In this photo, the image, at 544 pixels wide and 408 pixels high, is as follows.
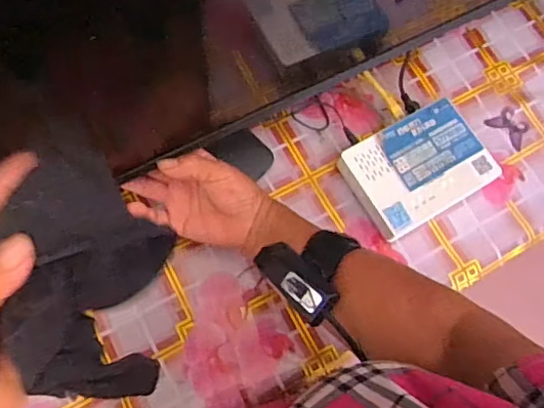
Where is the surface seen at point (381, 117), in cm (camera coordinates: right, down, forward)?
(12.3, -9.8, 65.1)

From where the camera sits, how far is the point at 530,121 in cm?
68.5

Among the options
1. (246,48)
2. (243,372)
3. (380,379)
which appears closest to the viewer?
(380,379)

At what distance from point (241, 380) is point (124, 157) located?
0.806 feet

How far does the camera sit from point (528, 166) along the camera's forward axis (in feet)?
2.197

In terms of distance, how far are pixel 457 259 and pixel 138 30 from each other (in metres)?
0.416

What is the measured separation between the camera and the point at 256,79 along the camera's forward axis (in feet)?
2.256

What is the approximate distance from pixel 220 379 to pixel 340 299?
16.1cm

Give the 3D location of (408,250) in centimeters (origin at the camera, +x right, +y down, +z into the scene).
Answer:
(14.5, 4.8, 62.8)

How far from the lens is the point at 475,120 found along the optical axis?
2.261ft

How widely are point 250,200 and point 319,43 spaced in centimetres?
22.4

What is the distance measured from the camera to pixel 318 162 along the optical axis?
0.653 metres

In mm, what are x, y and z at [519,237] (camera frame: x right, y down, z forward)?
(270, 35, 644)

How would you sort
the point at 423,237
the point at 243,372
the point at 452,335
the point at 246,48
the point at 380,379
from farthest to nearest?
the point at 246,48 > the point at 423,237 > the point at 243,372 > the point at 452,335 > the point at 380,379

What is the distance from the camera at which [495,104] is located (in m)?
0.693

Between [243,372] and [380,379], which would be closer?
[380,379]

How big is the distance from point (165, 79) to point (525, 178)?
0.417m

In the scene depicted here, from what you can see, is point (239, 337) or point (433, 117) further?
point (433, 117)

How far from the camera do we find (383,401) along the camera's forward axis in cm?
30.7

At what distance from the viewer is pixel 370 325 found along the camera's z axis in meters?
0.461

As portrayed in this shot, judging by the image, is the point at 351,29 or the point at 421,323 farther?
the point at 351,29

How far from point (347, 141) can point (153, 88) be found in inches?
8.69

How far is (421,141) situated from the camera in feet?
2.054
